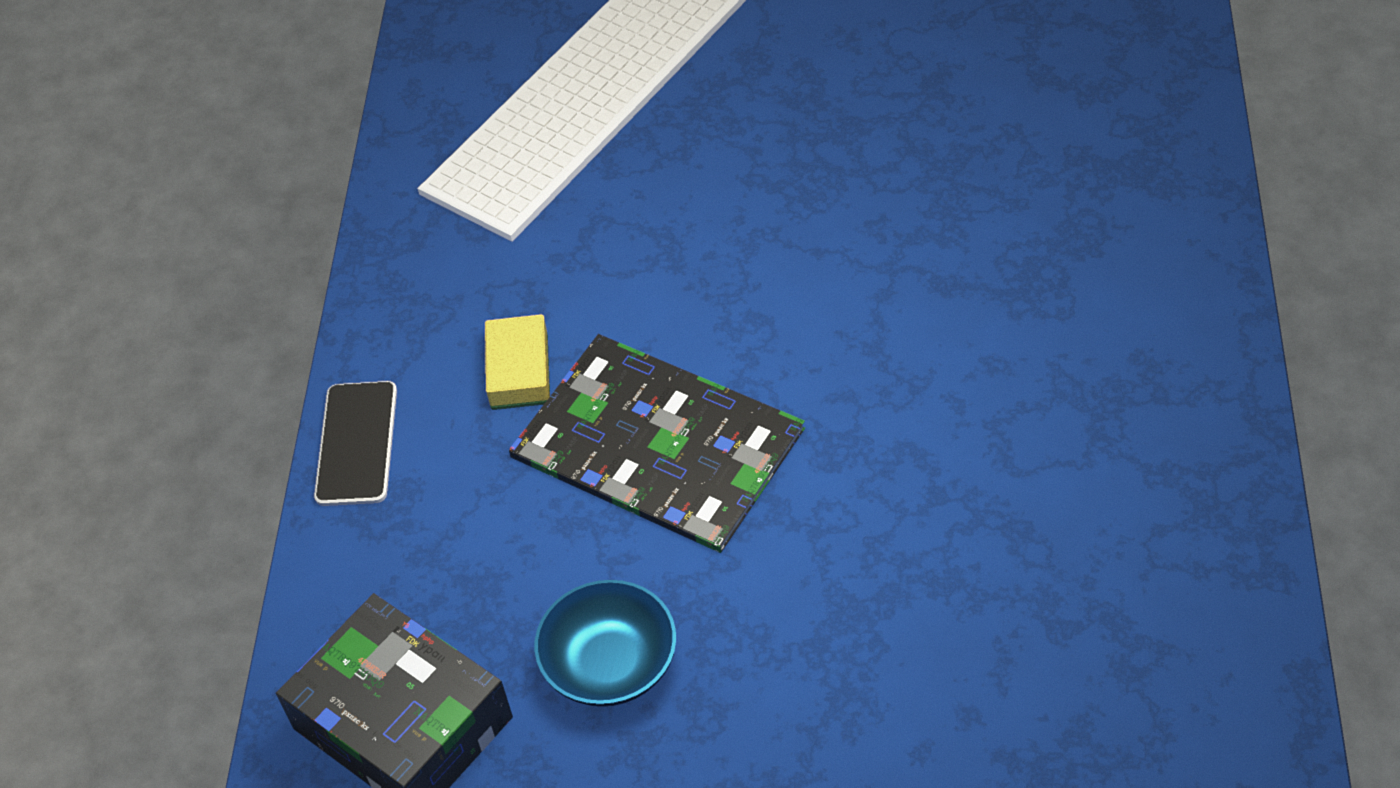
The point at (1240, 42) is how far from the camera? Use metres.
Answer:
The depth is 3.59 m.
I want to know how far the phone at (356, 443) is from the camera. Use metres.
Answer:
The depth is 2.05 m.
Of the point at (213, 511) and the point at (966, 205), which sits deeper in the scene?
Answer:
The point at (213, 511) is further away.
